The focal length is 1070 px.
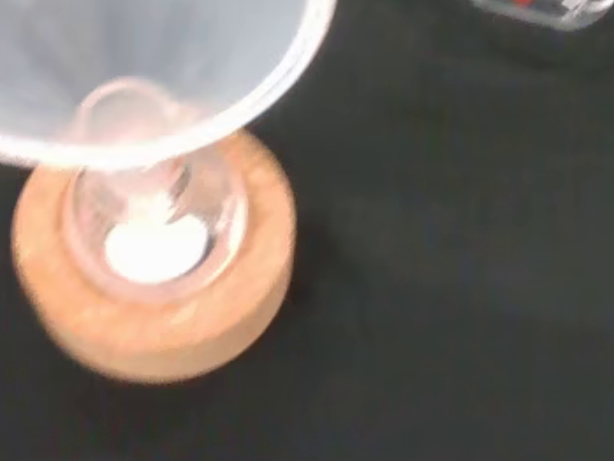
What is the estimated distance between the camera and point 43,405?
0.321m

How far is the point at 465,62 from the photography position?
1.235ft

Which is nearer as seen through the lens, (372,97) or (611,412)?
(611,412)

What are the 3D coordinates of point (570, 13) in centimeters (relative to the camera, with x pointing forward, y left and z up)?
(38.6, -9.7, 8.0)

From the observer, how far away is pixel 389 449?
12.60 inches

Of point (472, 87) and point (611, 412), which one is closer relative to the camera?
point (611, 412)

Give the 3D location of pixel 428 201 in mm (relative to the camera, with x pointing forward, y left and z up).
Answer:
(353, -40, 10)

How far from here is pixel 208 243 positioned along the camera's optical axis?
30.3 cm

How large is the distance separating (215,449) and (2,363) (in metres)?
0.067

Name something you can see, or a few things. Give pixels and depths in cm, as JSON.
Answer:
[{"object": "round-bottom flask", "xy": [152, 234], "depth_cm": 30.0}]

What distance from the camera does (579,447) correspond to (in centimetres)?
32.3

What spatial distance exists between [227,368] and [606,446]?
11.6 cm

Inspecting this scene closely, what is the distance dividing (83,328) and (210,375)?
0.152 feet

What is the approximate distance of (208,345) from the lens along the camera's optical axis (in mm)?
307

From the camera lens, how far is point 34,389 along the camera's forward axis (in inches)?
12.69

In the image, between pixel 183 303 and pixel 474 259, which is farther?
pixel 474 259

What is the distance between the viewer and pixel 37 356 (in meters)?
0.326

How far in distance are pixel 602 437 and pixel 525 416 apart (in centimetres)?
2.4
